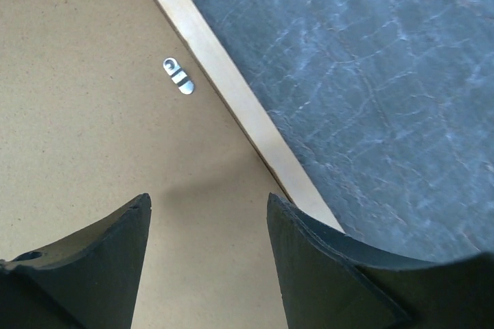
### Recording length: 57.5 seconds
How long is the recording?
The recording is 57.5 seconds long.

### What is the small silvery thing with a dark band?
It looks like a small metal piece with rounded ends, but exactly what it is isn't clear.

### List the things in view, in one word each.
Gripper, strip, surface, metal

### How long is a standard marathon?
A standard marathon is about 42.2 kilometres long.

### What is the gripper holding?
The gripper isn't holding anything.

### How far am I from the spot @ <45, 123>, measured at the fingertips?
10.4cm

